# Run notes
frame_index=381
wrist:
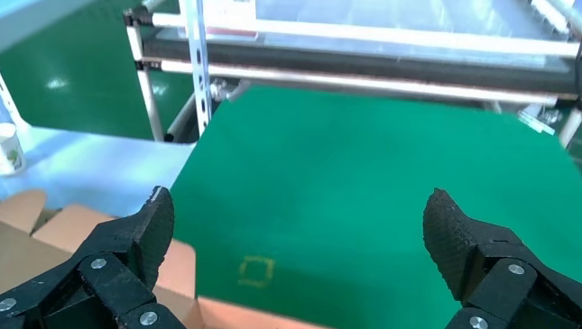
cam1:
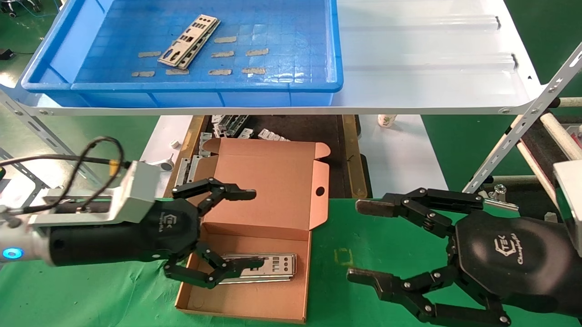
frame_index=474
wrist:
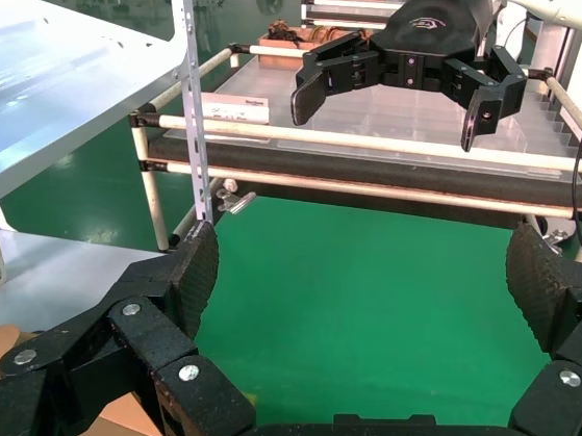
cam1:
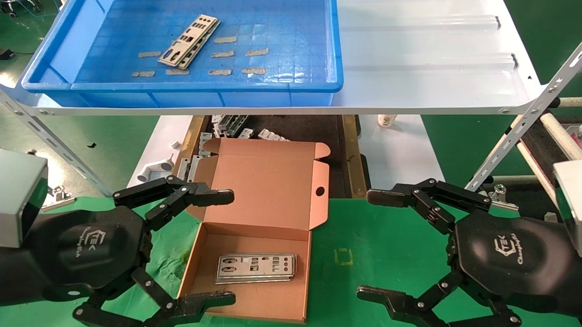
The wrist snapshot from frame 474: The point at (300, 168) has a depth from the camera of 109cm.
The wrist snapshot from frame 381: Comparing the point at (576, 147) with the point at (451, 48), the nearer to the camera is the point at (451, 48).
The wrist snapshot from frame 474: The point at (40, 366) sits 10cm from the camera.
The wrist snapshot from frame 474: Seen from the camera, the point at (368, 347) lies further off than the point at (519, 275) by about 45cm.
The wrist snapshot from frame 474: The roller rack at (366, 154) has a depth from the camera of 105cm.
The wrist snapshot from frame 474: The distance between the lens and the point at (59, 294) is 87cm.
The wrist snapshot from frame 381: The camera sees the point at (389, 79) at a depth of 95cm.
